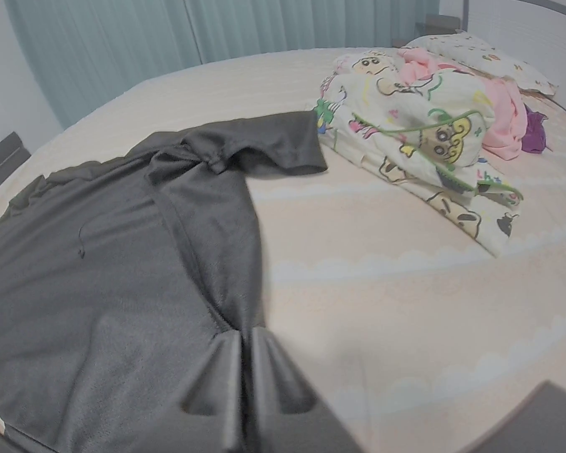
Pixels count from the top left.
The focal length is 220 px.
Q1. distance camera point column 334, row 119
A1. about 20.9 cm

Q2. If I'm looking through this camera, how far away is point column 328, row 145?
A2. about 23.0 cm

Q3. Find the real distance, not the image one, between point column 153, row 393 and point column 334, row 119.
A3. about 25.8 cm

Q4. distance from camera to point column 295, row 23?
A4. about 106.2 cm

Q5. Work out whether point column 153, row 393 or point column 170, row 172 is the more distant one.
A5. point column 170, row 172

